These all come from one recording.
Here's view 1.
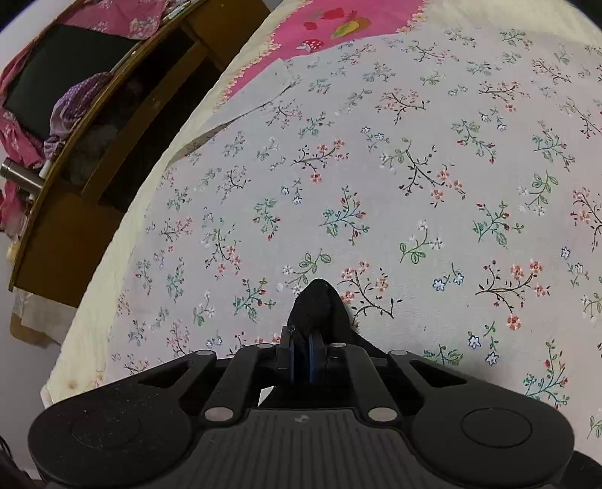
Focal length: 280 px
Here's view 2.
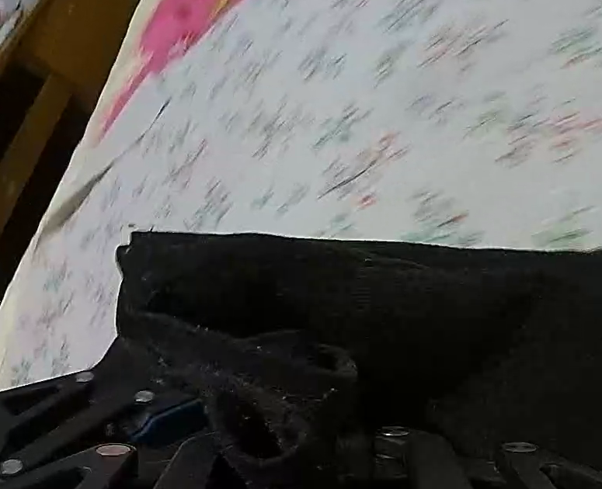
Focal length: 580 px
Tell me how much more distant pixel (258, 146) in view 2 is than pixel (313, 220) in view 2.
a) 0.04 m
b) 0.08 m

b

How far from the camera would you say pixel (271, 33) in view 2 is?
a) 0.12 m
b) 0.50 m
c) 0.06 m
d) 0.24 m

b

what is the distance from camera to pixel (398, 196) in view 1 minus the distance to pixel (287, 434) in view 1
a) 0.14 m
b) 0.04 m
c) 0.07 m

a

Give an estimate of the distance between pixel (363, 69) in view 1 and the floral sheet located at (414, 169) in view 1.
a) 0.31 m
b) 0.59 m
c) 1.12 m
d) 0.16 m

d

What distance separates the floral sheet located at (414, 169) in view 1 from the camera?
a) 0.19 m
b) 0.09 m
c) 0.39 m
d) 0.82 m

a

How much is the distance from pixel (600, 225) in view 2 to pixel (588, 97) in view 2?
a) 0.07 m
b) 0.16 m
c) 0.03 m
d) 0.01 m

a

